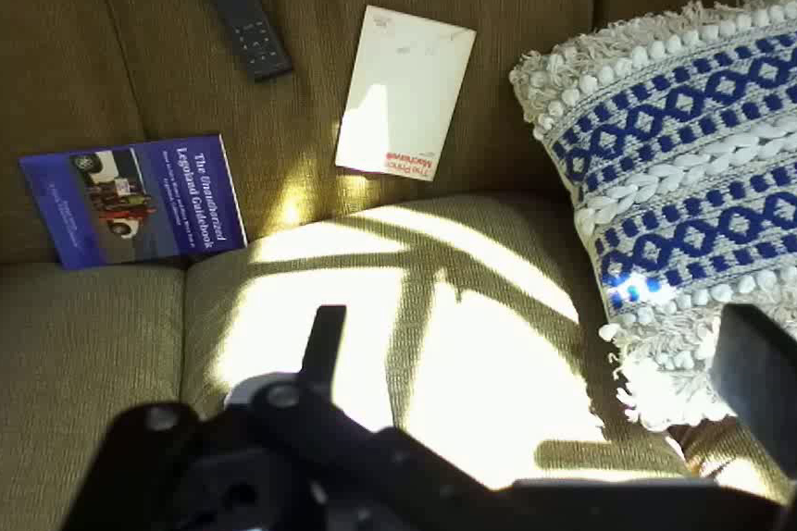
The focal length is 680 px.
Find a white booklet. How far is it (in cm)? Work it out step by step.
Location: (414, 48)
Edges: (385, 172), (421, 17)
Span in pixels = sqrt((421 - 385)**2 + (172 - 17)**2) = 159 px
True span ~ 18.6 cm
Depth = focal length * true span / span in pixels = 680 * 18.6 / 159 = 79.5 cm
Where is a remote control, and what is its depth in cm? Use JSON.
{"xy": [261, 45], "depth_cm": 73.2}
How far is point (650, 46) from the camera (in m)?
0.71
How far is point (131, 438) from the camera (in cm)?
10.2
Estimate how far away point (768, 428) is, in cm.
13.7
